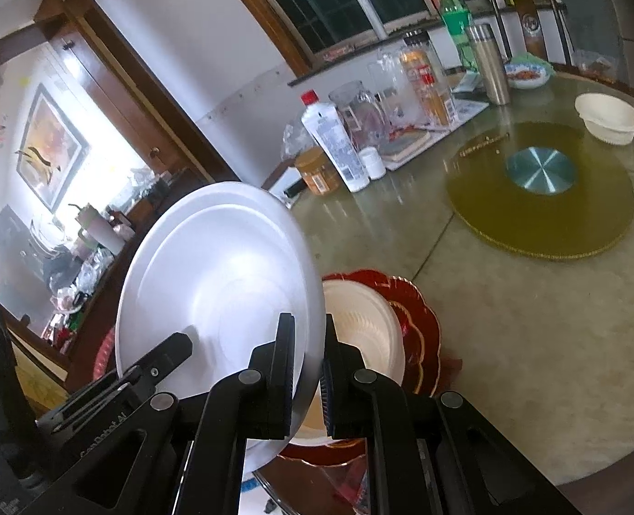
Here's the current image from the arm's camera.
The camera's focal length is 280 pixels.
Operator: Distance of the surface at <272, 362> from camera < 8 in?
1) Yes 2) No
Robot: 1
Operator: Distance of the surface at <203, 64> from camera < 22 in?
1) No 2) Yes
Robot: 1
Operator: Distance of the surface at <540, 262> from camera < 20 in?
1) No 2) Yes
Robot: 2
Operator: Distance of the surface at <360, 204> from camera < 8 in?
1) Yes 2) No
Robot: 2
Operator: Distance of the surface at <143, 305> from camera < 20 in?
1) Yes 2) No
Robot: 1
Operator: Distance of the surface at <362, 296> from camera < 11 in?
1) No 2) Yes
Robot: 2
